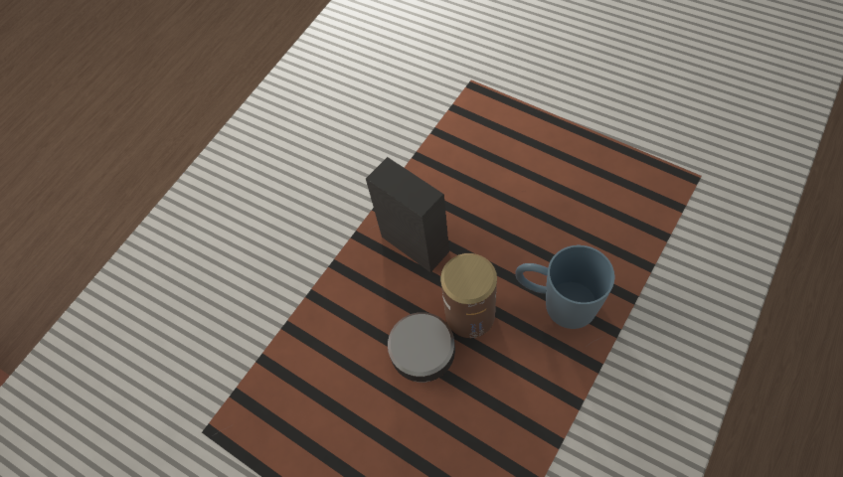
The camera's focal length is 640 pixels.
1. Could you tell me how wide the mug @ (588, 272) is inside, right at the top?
0.07 m
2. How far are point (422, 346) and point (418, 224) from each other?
0.15 m
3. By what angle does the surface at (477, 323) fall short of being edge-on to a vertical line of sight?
0 deg
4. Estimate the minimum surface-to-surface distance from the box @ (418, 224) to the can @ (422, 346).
0.07 m
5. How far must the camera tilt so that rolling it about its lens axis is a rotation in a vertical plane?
61 deg
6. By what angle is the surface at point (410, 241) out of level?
90 deg
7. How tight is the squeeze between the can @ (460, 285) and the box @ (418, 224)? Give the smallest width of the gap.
0.05 m
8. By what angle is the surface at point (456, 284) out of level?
0 deg
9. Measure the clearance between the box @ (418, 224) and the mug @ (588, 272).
0.10 m
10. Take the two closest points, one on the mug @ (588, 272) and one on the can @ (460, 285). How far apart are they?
0.04 m
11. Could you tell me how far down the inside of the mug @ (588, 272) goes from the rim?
0.09 m
